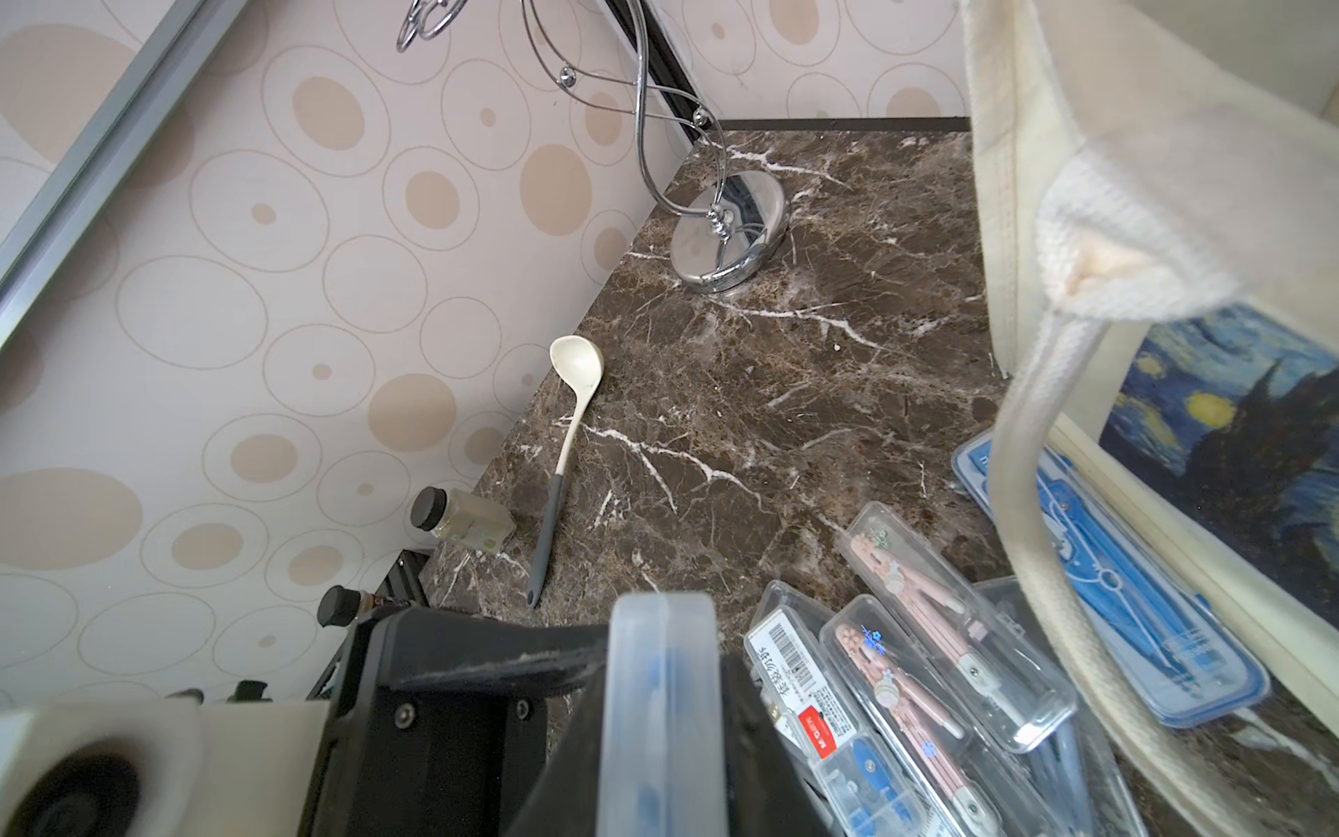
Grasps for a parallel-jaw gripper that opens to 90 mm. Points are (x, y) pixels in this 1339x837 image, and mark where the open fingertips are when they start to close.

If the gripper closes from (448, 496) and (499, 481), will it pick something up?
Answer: No

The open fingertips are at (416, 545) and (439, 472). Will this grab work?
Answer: No

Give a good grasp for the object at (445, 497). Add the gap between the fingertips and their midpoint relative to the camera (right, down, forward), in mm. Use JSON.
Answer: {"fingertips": [[437, 548], [463, 481]], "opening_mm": 71, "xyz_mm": [-237, 101, 511]}

